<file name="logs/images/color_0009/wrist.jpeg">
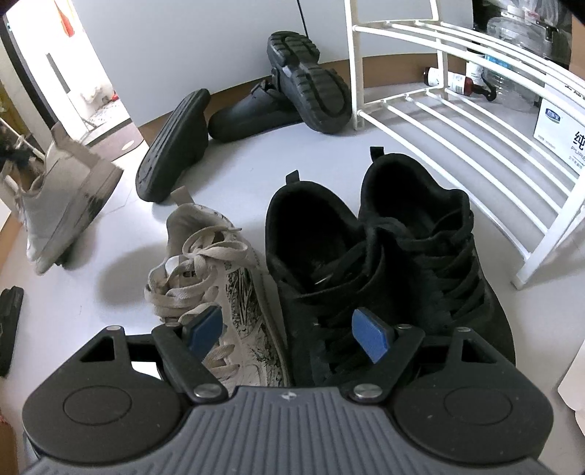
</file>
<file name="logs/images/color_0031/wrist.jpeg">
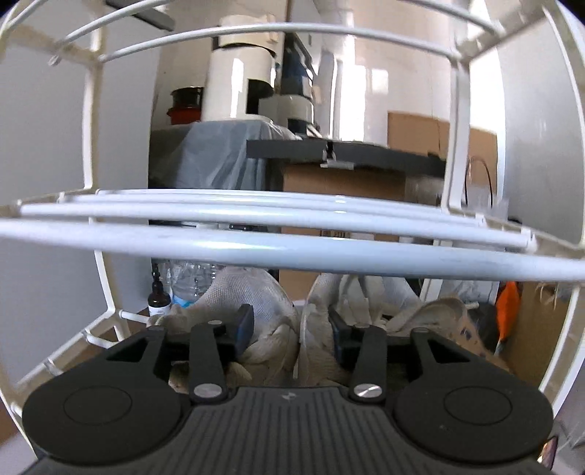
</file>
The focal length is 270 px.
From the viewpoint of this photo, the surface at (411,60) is 96.5 centimetres away.
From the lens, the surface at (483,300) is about 53.1 centimetres away.
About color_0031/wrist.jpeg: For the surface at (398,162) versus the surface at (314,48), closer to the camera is the surface at (398,162).
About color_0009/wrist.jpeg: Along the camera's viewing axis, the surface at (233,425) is 4.5 centimetres out.
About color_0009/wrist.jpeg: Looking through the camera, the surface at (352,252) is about 20.5 centimetres away.
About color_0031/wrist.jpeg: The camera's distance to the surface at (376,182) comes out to 52.7 centimetres.
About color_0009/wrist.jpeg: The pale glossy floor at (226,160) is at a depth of 52.6 centimetres.
